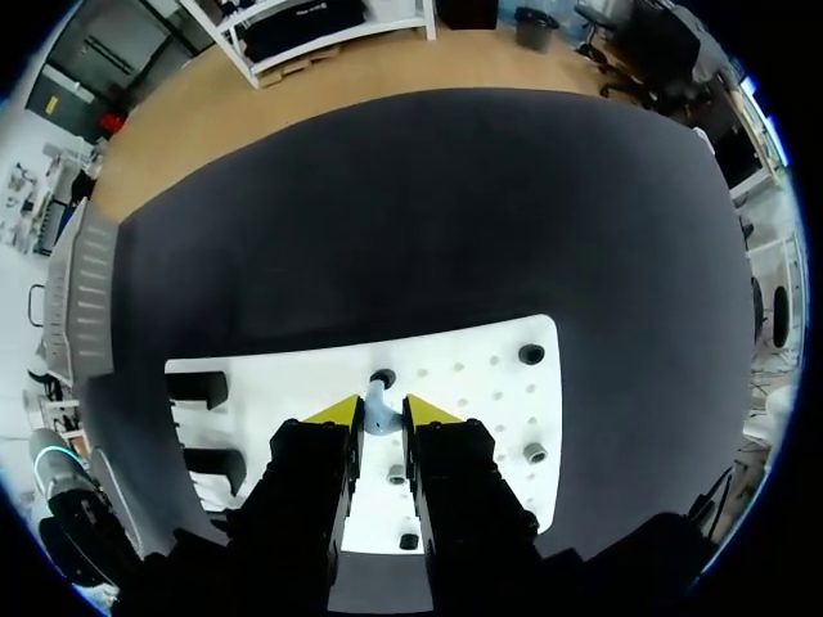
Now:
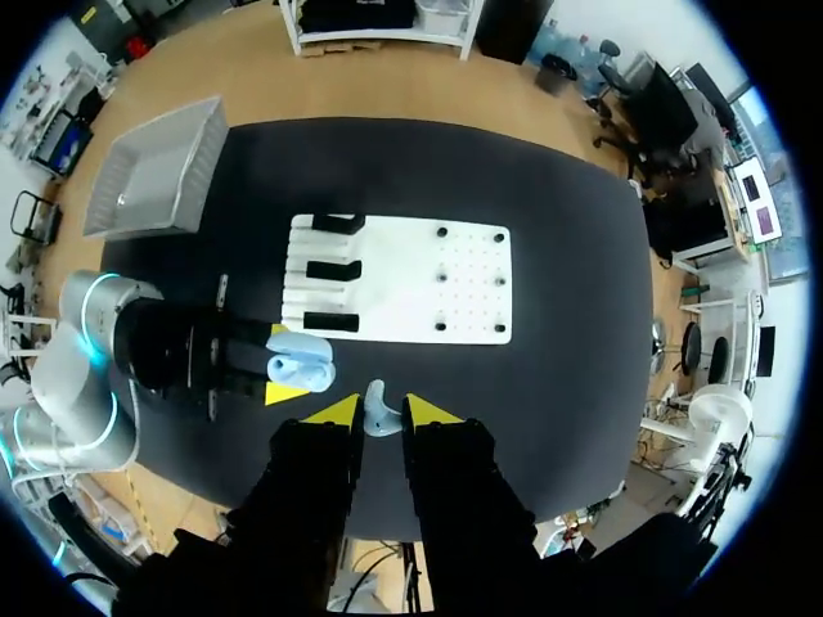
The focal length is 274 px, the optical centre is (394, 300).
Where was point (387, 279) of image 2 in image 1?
hidden
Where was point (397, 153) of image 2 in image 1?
[280, 198]
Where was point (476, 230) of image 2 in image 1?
[470, 346]
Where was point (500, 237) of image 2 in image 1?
[533, 353]
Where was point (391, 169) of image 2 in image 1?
[270, 237]
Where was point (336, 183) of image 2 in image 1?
[199, 292]
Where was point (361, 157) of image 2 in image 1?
[226, 229]
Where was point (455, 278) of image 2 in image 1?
hidden
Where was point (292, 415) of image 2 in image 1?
hidden
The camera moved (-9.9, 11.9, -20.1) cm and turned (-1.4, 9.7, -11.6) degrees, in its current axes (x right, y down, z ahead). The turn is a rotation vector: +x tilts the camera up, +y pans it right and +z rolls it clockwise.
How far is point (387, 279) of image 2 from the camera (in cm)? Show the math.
In image 1: hidden, so can't triangulate
Depth ≈ 33.5 cm
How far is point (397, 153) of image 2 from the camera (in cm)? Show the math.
In image 1: (280, 198)
Lens distortion: too large to triangulate
Depth ≈ 35.9 cm
